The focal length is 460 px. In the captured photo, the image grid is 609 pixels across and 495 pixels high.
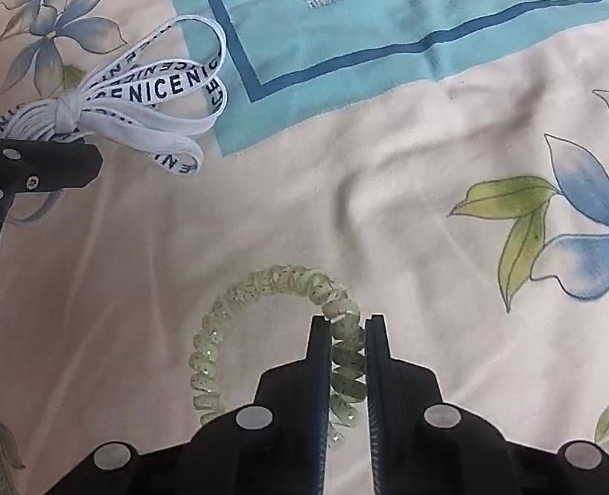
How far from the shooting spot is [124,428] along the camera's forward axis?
19.0 cm

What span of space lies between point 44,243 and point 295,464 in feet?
0.734

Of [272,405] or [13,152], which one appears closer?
[272,405]

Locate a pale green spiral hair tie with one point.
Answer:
(237, 316)

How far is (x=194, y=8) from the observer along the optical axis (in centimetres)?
29.1

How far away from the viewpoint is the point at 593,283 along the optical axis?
0.191 metres

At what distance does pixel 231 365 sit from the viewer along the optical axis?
0.636 feet

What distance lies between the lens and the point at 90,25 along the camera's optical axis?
0.304 meters

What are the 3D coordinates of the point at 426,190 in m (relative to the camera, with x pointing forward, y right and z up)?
(0.215, 0.059, 0.027)

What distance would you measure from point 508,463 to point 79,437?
201 mm

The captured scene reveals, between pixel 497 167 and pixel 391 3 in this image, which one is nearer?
pixel 497 167

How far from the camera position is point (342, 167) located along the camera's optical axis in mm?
225

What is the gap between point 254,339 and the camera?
197 mm

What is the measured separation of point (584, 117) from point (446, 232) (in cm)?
12.2

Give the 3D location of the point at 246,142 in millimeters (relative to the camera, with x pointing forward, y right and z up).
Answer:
(241, -32, 56)

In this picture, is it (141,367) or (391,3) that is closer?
(141,367)

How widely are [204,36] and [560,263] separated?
256 millimetres

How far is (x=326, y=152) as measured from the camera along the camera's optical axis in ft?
0.754
